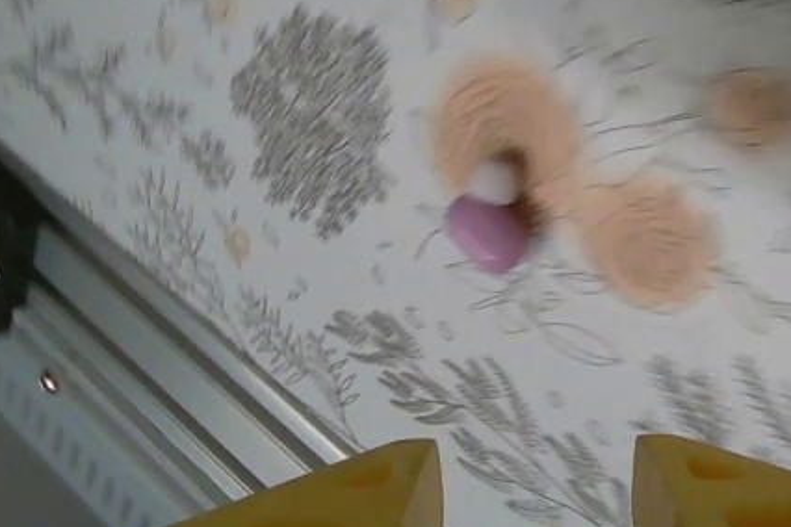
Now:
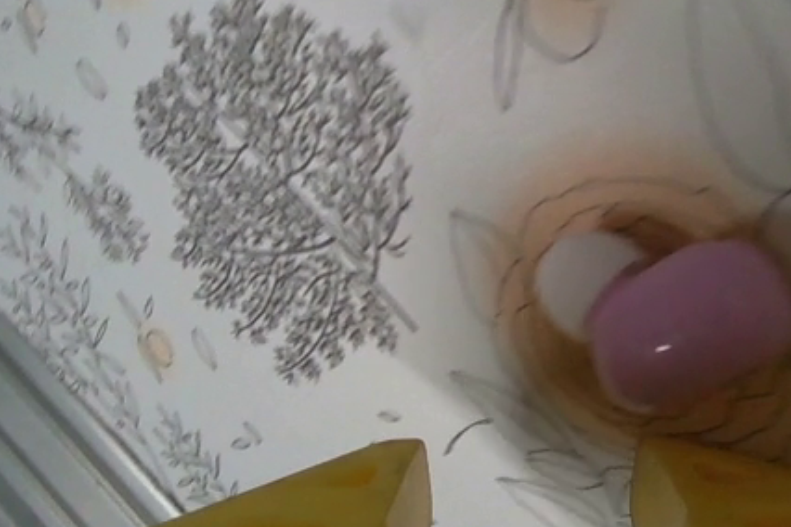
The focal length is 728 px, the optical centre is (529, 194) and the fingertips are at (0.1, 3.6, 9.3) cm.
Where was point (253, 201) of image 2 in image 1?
[302, 129]
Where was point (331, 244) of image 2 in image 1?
[347, 144]
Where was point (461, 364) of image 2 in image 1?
[422, 199]
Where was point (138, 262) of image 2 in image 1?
[228, 186]
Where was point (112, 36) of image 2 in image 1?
[217, 46]
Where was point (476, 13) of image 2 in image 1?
[416, 5]
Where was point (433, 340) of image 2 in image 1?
[405, 189]
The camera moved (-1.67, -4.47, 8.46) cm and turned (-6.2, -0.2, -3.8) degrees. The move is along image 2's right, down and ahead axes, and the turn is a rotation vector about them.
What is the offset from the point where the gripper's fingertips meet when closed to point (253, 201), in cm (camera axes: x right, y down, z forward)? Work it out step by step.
In image 1: (302, 129)
Lens distortion: small
Without the rotation = (302, 129) rotated by (6.2, 0.2, 3.8) degrees = (309, 33)
Disparity in y = 33 - 201 = -168 px
Pixels from centre = 33 - 194 = -161 px
Depth = (focal length * move down - pixels from centre * move ahead) / disparity = (728 * (-4.47) - (-161) * 8.46) / (-168) = (-3254.16 - (-1362.06)) / (-168) = -1892.1 / (-168) = 11.3 cm
Right of the camera = (x - centre x) * depth / focal length = (253 - 529) * 11.3 / 728 = -4.3 cm
Down from the camera = (y - centre y) * depth / focal length = (201 - 194) * 11.3 / 728 = 0.1 cm
From the fingertips = (right, down, depth) - fingertips = (-4.3, 0.1, 11.3) - (0.1, 3.6, 9.3) = (-4.4, -3.5, 2.0) cm
Between the fingers? no
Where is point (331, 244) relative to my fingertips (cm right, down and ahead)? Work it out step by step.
In image 1: (347, 144)
Lens distortion: small
Without the rotation = (347, 144) rotated by (6.2, 0.2, 3.8) degrees = (354, 52)
Disparity in y = 52 - 244 = -192 px
Pixels from centre = 52 - 194 = -142 px
Depth = (focal length * move down - pixels from centre * move ahead) / disparity = (728 * (-4.47) - (-142) * 8.46) / (-192) = (-3254.16 - (-1201.32)) / (-192) = -2052.84 / (-192) = 10.7 cm
Right of the camera = (x - centre x) * depth / focal length = (331 - 529) * 10.7 / 728 = -2.9 cm
Down from the camera = (y - centre y) * depth / focal length = (244 - 194) * 10.7 / 728 = 0.7 cm
From the fingertips = (right, down, depth) - fingertips = (-2.9, 0.7, 10.7) - (0.1, 3.6, 9.3) = (-3.0, -2.9, 1.4) cm
Between the fingers? no
